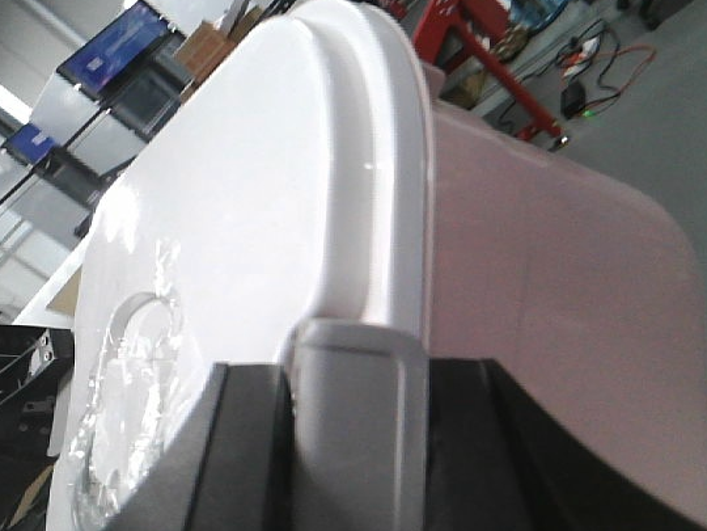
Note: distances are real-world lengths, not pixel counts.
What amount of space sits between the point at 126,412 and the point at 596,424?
15.2cm

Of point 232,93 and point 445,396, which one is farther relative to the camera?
point 232,93

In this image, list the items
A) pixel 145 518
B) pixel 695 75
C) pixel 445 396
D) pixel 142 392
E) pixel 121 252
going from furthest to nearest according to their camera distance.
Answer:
pixel 695 75 > pixel 121 252 > pixel 142 392 > pixel 445 396 > pixel 145 518

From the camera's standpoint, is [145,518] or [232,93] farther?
[232,93]

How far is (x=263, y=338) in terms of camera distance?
0.541 ft

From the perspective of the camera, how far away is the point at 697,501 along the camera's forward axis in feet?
0.745

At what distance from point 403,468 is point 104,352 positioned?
0.198 m

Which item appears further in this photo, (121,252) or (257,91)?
(121,252)

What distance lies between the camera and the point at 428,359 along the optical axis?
101 mm

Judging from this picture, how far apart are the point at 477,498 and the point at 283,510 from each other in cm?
2.5

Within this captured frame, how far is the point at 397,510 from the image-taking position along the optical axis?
0.086 m

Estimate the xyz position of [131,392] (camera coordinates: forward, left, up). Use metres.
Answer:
(0.216, 0.073, -0.042)

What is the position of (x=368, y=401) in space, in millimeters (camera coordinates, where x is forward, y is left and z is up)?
(94, -2, -20)

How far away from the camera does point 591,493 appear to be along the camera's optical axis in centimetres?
7.7

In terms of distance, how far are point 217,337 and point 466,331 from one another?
69 millimetres

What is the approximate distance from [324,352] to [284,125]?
114 mm

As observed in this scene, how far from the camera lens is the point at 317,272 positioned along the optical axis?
0.153 m

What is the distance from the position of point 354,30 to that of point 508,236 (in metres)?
0.079

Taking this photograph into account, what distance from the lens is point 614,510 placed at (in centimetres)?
7.5

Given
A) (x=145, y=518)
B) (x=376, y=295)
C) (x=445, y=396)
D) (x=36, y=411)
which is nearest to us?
(x=145, y=518)

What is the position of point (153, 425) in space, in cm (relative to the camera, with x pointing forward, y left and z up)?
(20.3, 6.1, -4.9)

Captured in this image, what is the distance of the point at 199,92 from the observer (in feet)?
0.901

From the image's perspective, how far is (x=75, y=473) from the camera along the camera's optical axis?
0.239m
